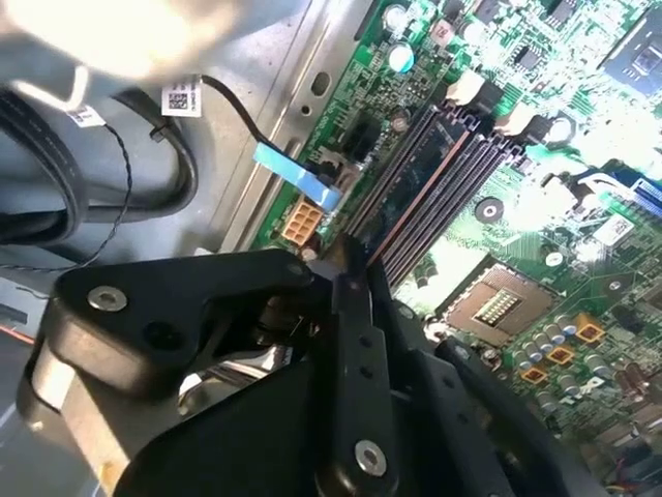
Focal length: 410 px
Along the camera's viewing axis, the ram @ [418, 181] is 14.6 centimetres out.
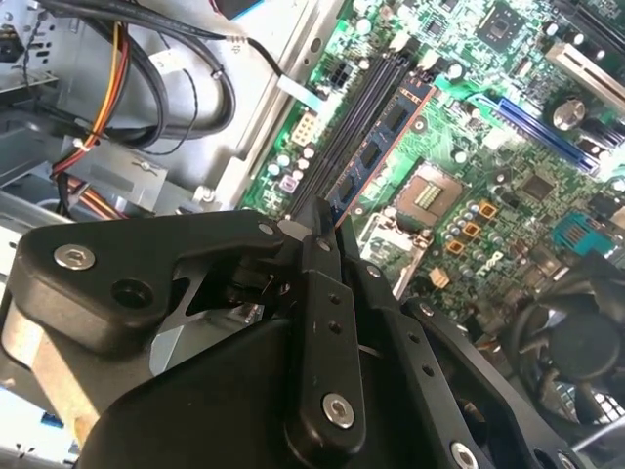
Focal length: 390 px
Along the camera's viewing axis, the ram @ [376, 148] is 16.5 centimetres out.
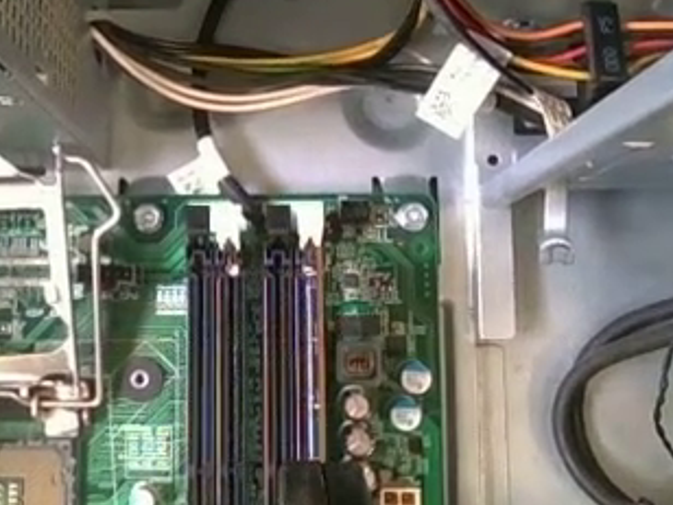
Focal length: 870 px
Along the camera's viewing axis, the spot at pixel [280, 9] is 25.0 centimetres out.
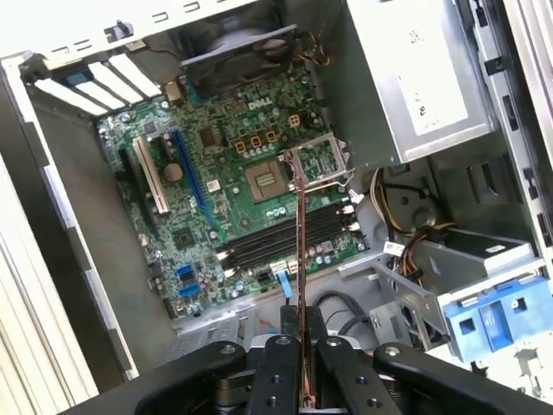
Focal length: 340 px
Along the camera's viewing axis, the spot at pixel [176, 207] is 38.8 centimetres out.
